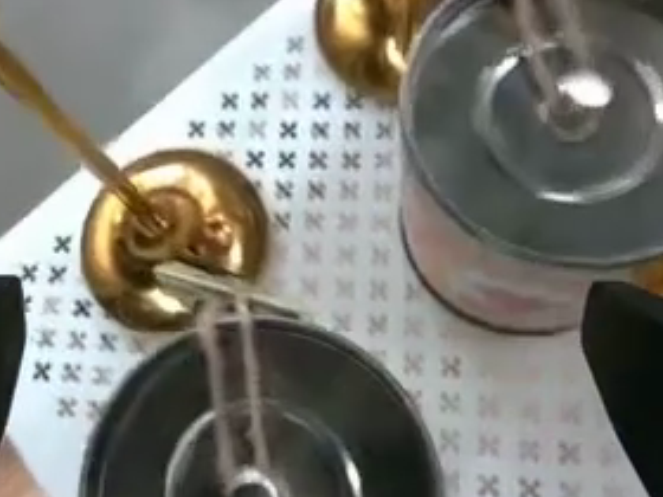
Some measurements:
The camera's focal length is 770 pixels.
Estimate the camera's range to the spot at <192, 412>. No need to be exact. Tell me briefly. Roughly 161 mm from the viewpoint.
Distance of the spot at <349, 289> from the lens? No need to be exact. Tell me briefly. Around 258 mm.
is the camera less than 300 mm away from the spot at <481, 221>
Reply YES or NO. YES.
